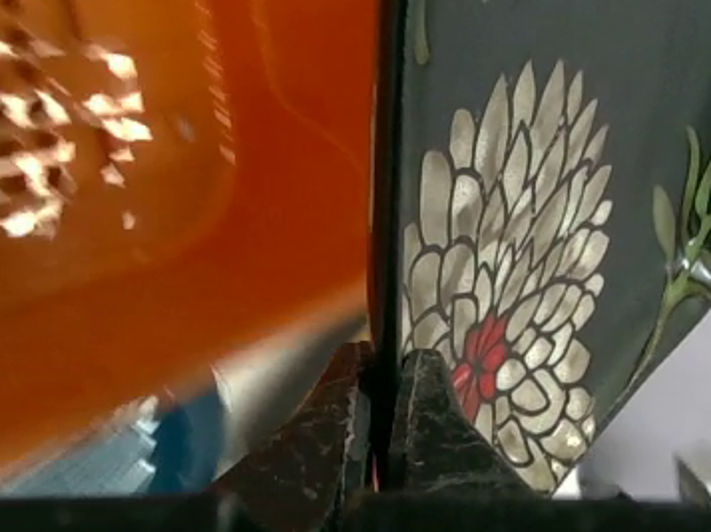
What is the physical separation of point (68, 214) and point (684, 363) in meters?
0.594

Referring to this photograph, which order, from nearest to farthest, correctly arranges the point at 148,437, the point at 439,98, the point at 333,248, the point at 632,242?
the point at 439,98 < the point at 632,242 < the point at 333,248 < the point at 148,437

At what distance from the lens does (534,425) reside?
0.209 metres

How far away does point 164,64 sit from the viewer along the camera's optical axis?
1.368 ft

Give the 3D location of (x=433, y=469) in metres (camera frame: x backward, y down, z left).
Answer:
(-0.086, 0.023, -0.009)

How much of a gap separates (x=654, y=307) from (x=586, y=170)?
2.98 inches

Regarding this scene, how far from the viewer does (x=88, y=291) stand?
37.2cm

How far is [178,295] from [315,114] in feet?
0.367

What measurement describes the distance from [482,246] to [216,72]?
305mm

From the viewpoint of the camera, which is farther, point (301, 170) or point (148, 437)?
point (148, 437)

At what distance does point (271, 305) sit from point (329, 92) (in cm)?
11.5

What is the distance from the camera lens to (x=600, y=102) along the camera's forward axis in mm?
182

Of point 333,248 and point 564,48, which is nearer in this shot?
point 564,48

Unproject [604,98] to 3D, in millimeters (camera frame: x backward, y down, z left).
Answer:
(-182, -40, -59)

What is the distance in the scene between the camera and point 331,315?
12.21 inches

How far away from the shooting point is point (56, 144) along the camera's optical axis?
0.380 meters

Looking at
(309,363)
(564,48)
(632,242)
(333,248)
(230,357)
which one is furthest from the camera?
(309,363)

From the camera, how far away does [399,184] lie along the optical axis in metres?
0.132

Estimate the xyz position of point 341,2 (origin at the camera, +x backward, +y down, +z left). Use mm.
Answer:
(-358, -119, 6)

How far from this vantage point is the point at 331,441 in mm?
96

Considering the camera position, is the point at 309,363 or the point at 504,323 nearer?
the point at 504,323

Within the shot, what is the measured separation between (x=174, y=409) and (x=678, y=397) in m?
0.534

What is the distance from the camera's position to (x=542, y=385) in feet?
0.677
